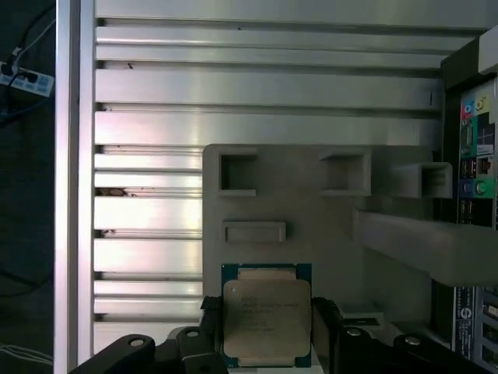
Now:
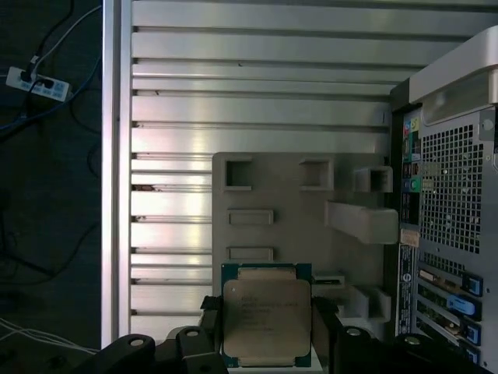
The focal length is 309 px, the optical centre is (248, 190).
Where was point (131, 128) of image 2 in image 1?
[95, 113]
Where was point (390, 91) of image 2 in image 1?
[440, 63]
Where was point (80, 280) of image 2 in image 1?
hidden
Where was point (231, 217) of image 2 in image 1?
[228, 232]
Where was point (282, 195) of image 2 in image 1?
[297, 201]
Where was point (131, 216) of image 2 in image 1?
[94, 229]
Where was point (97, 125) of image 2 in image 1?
hidden
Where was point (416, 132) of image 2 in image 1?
[485, 115]
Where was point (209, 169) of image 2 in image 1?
[199, 167]
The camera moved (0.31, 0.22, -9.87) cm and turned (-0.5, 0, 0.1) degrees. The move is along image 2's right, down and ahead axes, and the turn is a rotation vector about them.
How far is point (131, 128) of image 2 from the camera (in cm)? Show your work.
Match in image 1: (95, 113)
Lens distortion: small
Without the rotation = (95, 113) rotated by (0.5, 0, -0.1) degrees = (95, 110)
Disparity in x = 95 - 131 = -36 px
Pixels from centre = 95 - 248 = -153 px
Depth = (focal length * move right - pixels from centre * move ahead) / disparity = (309 * 0.31 - (-153) * (-9.87)) / (-36) = (95.79 - 1510.11) / (-36) = -1414.32 / (-36) = 39.3 cm
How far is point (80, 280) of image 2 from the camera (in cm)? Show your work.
Match in image 1: hidden, so can't triangulate
Depth: about 118.3 cm
